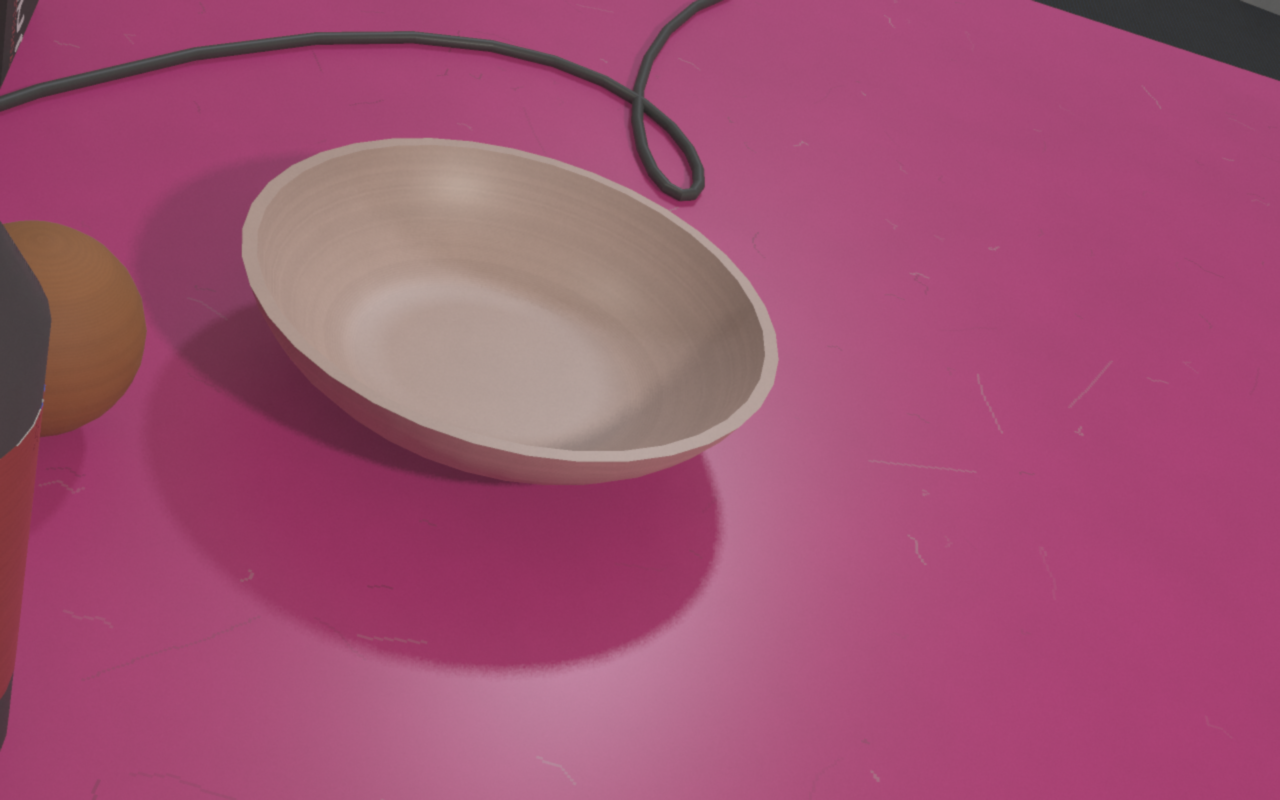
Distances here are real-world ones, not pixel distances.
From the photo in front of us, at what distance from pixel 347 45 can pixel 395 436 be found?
197mm

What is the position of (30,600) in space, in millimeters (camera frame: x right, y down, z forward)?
(-103, 34, 292)

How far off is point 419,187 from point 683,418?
86 millimetres

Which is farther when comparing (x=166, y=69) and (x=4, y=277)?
(x=166, y=69)

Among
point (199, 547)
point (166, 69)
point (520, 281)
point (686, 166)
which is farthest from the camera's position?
point (686, 166)

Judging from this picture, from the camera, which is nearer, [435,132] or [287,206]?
[287,206]

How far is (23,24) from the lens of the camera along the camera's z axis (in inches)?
17.08

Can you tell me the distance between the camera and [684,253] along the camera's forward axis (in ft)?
1.31

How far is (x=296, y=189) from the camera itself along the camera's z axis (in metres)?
0.37

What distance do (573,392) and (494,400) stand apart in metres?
0.02

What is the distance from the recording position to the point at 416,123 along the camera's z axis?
462 mm

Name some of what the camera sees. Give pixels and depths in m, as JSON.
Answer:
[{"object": "bowl", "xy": [506, 310], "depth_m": 0.395}]

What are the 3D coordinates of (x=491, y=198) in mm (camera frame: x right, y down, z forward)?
(-35, -48, 407)

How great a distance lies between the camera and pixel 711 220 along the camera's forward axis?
0.47 m

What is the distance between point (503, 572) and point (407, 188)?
10.9cm

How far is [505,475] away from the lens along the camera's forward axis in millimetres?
328

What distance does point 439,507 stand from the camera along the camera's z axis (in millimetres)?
341

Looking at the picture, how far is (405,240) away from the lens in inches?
15.59
